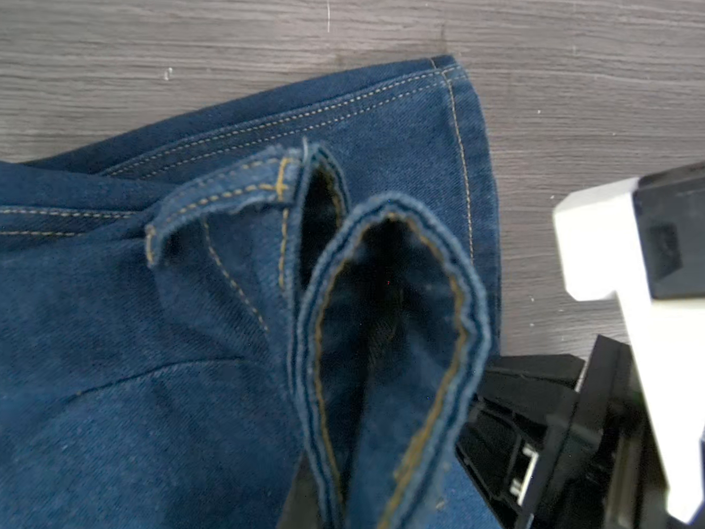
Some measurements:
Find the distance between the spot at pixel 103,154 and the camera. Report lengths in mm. 154
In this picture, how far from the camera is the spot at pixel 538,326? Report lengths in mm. 222
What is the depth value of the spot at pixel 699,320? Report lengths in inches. 4.0
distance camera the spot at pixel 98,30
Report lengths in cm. 15.4
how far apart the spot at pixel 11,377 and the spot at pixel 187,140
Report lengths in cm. 10.9
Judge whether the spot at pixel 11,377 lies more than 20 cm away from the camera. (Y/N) N
